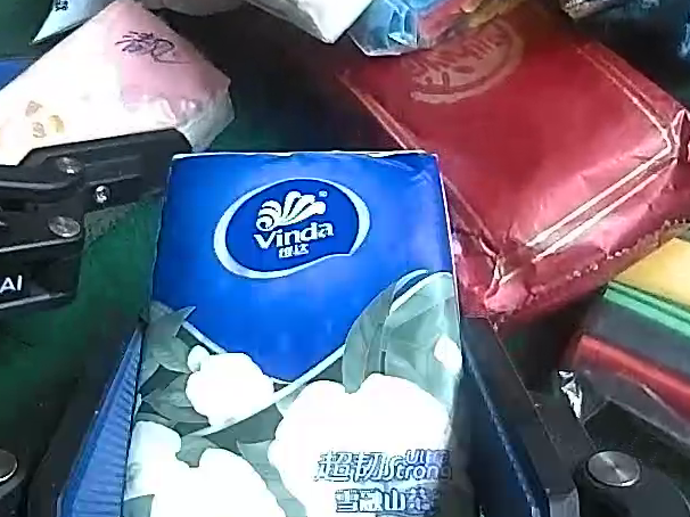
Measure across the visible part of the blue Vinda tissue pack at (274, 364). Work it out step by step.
Actual span ≈ 4.8 cm
Endpoints: (142, 366), (460, 362)
Span in pixels = sqrt((460 - 142)^2 + (366 - 362)^2) = 318 px
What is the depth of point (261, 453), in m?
0.093
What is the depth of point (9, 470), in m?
0.075
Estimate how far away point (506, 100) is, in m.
0.163
